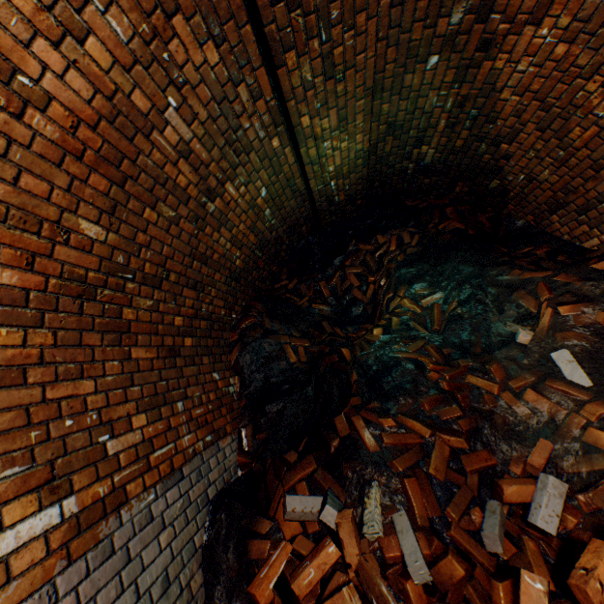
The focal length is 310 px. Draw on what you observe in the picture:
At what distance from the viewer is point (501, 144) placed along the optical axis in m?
3.49

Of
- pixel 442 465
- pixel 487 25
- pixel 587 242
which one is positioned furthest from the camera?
pixel 587 242

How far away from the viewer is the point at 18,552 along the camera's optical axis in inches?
48.8

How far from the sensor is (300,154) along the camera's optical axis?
330 centimetres

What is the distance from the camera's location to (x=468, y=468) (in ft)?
7.22

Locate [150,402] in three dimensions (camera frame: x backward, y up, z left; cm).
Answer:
(-225, -73, 110)

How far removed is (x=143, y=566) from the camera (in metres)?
1.72

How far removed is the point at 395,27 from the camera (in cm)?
244

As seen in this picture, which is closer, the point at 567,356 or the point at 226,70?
the point at 226,70

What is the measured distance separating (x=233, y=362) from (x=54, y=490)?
2426mm

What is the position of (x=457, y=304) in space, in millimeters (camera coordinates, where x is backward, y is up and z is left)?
(-3466, -33, -1753)

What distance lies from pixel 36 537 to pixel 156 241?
1.85 meters

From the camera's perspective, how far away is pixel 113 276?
2.07 m

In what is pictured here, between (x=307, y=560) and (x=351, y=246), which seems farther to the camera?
(x=351, y=246)

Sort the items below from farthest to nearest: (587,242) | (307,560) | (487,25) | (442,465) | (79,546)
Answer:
(587,242)
(487,25)
(442,465)
(307,560)
(79,546)

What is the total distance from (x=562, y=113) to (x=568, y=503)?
3.23 m

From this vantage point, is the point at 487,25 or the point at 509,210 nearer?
the point at 487,25

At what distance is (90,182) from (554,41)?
136 inches

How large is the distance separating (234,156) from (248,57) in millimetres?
771

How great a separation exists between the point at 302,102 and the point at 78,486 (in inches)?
121

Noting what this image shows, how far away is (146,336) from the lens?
2375 mm

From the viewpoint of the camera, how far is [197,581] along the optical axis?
2036 mm

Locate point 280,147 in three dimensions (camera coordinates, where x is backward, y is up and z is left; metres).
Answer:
(-3.19, 1.59, 0.22)
